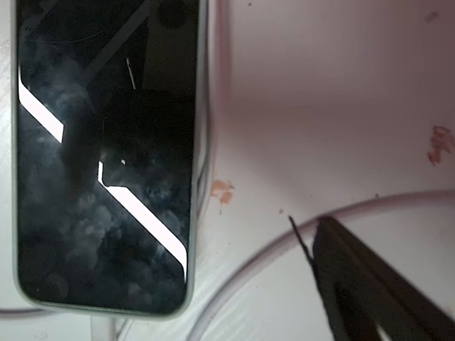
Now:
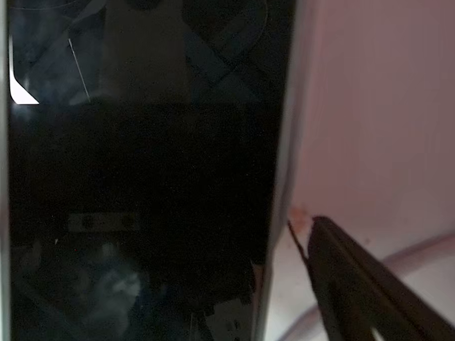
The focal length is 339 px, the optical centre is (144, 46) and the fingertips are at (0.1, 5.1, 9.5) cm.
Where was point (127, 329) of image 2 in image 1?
[97, 263]
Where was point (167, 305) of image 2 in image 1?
[124, 246]
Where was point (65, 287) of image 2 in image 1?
[53, 229]
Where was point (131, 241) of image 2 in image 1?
[98, 197]
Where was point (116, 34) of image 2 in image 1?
[85, 57]
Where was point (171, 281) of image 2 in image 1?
[126, 227]
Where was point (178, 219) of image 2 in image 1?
[128, 184]
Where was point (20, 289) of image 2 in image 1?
[24, 231]
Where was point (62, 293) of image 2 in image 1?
[51, 233]
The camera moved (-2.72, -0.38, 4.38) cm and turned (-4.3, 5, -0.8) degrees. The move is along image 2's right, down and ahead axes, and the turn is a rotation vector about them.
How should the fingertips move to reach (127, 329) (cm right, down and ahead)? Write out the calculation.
In image 1: (97, 263)
Lens distortion: small
Corrected for the turn = (97, 263) rotated by (4.3, -5, 0.8) degrees = (66, 231)
Parallax in y = 231 - 329 = -98 px
Pixels from centre = 231 - 46 = 185 px
Depth = (focal length * move down - pixels from centre * move ahead) / parallax = (339 * (-0.38) - 185 * 4.38) / (-98) = (-128.82 - 810.3) / (-98) = -939.12 / (-98) = 9.6 cm
Right of the camera ≈ -0.5 cm
Down from the camera ≈ 7.5 cm
Offset = (right, down, depth) - fingertips = (-0.5, 7.5, 9.6) - (0.1, 5.1, 9.5) = (-0.6, 2.4, 0.1) cm
Would the fingertips close on that exact spot? no
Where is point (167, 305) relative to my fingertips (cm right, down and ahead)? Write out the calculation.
In image 1: (124, 246)
Lens distortion: small
Corrected for the turn = (124, 246) rotated by (4.3, -5, 0.8) degrees = (93, 214)
Parallax in y = 214 - 305 = -91 px
Pixels from centre = 214 - 46 = 168 px
Depth = (focal length * move down - pixels from centre * move ahead) / parallax = (339 * (-0.38) - 168 * 4.38) / (-91) = (-128.82 - 735.84) / (-91) = -864.66 / (-91) = 9.5 cm
Right of the camera ≈ 0.7 cm
Down from the camera ≈ 6.8 cm
Offset = (right, down, depth) - fingertips = (0.7, 6.8, 9.5) - (0.1, 5.1, 9.5) = (0.6, 1.7, 0.0) cm
Would the fingertips close on that exact spot? maybe
